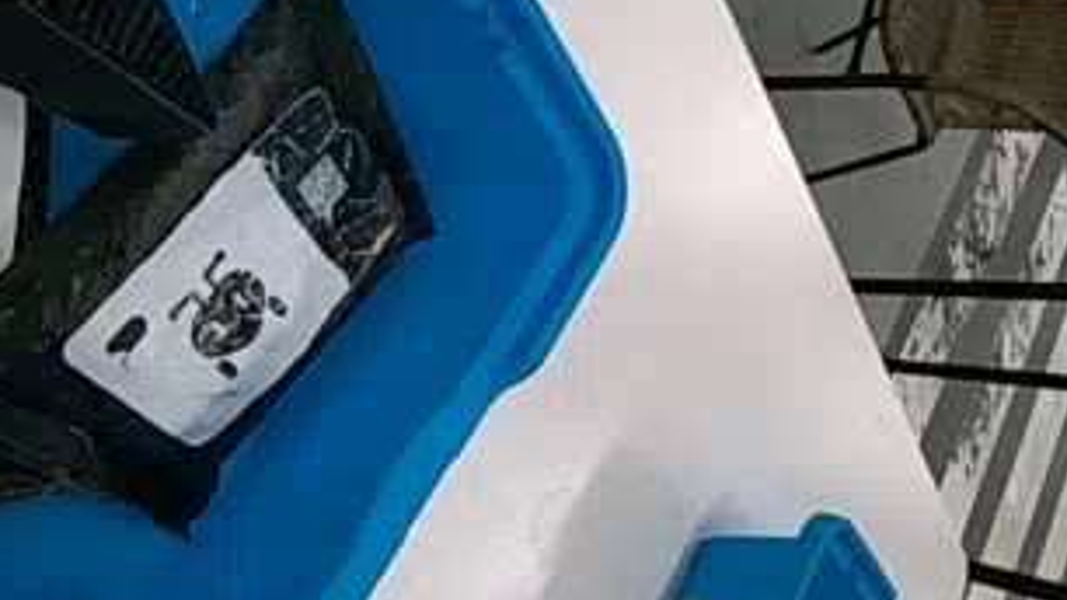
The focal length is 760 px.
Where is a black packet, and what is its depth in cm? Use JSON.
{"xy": [12, 423], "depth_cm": 17.1}
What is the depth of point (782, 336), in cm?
46.4
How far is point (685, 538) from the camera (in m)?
0.41
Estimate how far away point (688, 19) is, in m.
0.37
